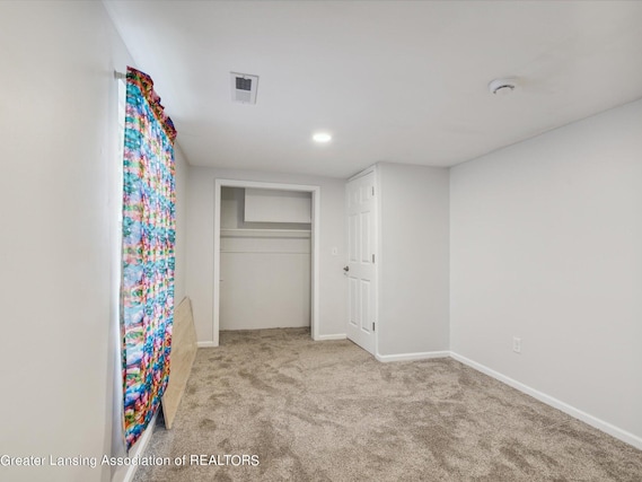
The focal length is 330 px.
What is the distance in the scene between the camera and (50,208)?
0.99 m

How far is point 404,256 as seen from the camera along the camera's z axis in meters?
3.74

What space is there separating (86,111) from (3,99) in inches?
19.1

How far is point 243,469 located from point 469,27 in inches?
97.9

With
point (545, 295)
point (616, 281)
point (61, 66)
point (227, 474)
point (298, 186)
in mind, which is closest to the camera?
point (61, 66)

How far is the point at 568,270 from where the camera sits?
2504 mm

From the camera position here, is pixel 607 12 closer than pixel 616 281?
Yes

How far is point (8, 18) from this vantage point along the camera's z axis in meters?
0.79

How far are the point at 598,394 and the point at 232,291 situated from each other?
13.5ft

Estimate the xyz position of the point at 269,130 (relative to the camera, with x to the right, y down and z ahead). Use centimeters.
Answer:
(-42, -91, 272)

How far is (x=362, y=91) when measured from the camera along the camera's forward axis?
2.05 metres

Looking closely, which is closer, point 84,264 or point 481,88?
point 84,264

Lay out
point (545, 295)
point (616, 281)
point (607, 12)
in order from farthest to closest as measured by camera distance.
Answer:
1. point (545, 295)
2. point (616, 281)
3. point (607, 12)

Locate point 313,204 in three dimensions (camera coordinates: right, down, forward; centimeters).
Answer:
(-11, -50, 459)

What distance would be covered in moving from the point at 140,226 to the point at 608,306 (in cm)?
293

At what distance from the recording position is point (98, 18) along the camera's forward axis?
4.26 ft

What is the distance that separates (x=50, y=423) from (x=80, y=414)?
0.22 metres

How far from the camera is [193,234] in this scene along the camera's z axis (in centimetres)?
399

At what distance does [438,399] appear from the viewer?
2697 mm

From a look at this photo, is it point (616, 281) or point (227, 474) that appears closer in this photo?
point (227, 474)

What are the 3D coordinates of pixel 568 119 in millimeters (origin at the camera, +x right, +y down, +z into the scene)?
(1822, -898, 2417)

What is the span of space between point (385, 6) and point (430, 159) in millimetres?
2438

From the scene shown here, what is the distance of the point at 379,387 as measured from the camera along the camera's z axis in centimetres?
293
